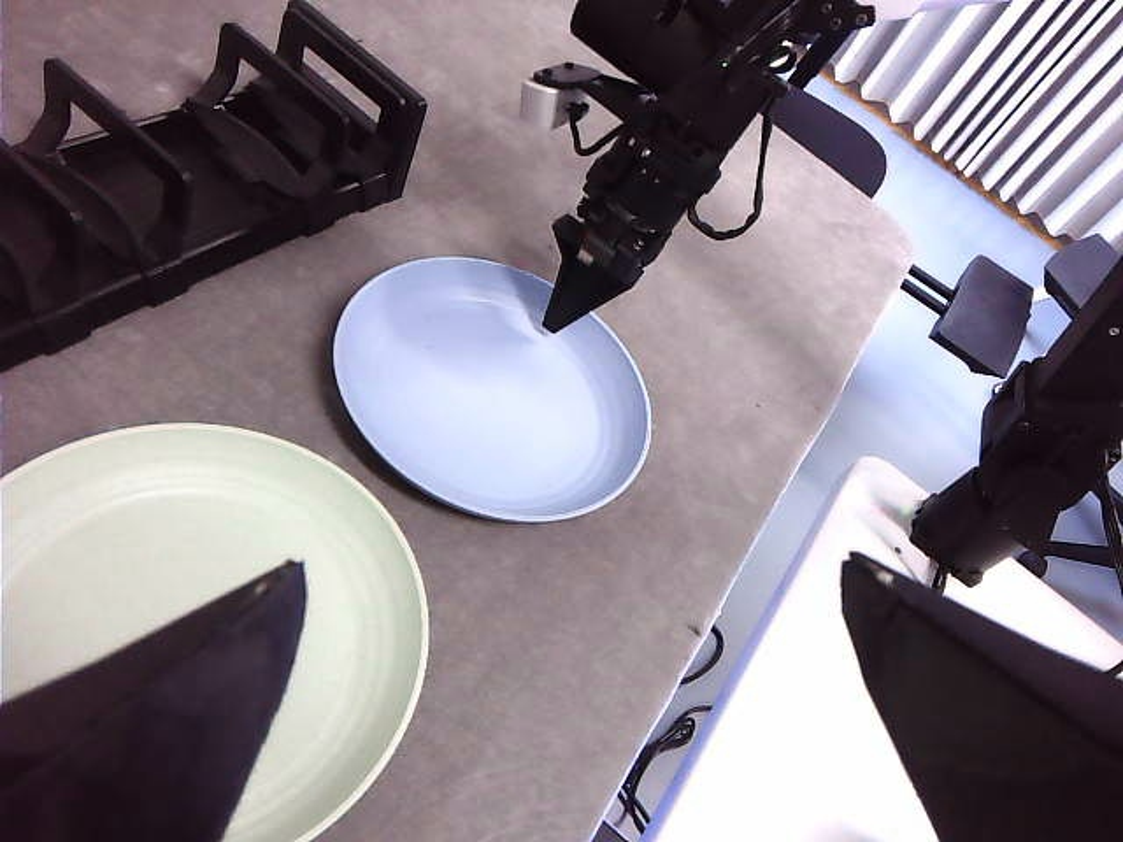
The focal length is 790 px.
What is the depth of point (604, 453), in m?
0.508
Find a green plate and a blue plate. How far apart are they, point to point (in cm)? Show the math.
Green plate: at (134, 525), depth: about 36.0 cm
Blue plate: at (513, 420), depth: about 49.3 cm
Difference in the image plane: about 16.7 cm
Depth difference = 49.3 - 36.0 = 13.3 cm
Total distance = sqrt(difference in the image plane^2 + depth difference^2) = sqrt(16.7^2 + 13.3^2) = 21.3 cm
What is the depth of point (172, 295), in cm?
44.9
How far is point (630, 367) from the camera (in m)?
0.537
